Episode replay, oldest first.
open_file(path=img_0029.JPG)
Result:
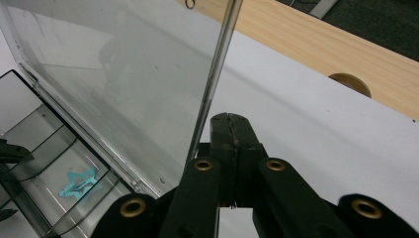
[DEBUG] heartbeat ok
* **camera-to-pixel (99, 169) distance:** 18.1 cm
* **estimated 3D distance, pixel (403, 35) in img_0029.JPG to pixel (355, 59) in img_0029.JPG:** 121.3 cm
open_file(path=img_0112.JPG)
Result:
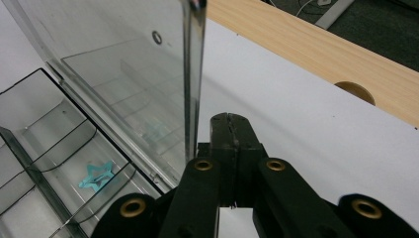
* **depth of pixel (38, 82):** 19.4 cm
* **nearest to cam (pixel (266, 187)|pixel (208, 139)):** pixel (266, 187)
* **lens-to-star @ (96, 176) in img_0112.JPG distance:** 18.5 cm
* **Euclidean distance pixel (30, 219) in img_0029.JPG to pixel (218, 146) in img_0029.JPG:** 18.1 cm
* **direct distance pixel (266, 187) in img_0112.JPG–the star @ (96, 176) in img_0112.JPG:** 17.0 cm
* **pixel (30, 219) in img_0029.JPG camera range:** 16.6 cm
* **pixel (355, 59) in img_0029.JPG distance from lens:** 25.0 cm
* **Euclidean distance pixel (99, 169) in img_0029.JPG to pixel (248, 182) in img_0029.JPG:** 15.0 cm
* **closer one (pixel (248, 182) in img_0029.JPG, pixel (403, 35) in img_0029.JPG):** pixel (248, 182) in img_0029.JPG
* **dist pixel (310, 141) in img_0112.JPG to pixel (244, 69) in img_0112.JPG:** 10.0 cm
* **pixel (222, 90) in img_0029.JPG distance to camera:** 21.1 cm
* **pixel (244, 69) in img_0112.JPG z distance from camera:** 23.7 cm
